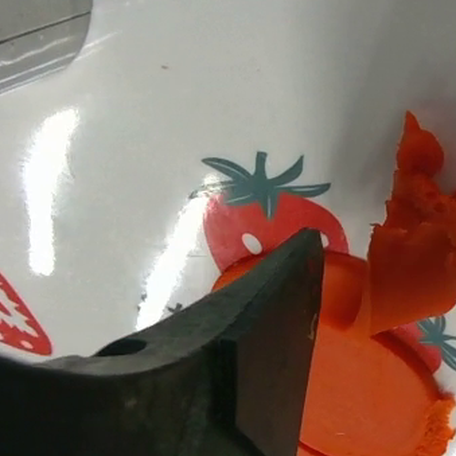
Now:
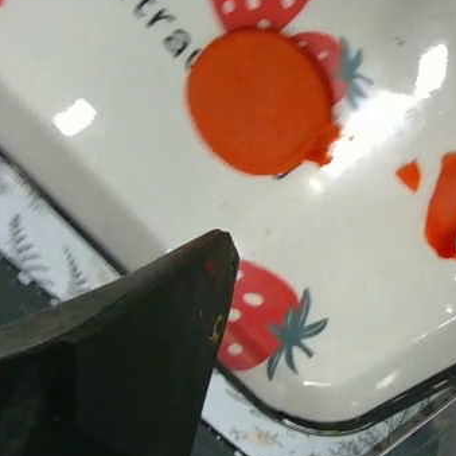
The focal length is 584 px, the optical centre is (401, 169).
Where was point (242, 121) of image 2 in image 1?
[334, 412]
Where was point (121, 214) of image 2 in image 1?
out of view
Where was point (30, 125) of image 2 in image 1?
hidden
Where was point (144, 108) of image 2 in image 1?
hidden
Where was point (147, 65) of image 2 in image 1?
hidden
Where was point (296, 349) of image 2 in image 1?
out of view
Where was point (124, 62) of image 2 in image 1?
hidden
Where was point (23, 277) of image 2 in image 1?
out of view
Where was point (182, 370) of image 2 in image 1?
on the gripper
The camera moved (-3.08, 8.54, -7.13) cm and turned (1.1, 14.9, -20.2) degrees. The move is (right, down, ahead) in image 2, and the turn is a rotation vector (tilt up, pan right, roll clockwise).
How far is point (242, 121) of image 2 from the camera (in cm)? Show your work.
In image 1: (334, 412)
Lens distortion: small
Corrected for the turn = (334, 412) rotated by (-1.1, -14.9, 20.2) degrees = (81, 377)
Parallax in y = 377 - 121 = 256 px
Pixels from centre = 377 - 169 = 208 px
Depth = (focal length * move down - pixels from centre * move ahead) / parallax = (584 * 8.54 - 208 * (-7.13)) / 256 = (4987.36 - (-1483.04)) / 256 = 6470.4 / 256 = 25.3 cm
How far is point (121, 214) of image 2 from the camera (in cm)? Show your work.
In image 1: out of view, so can't triangulate
Estimated depth ~ 28.3 cm
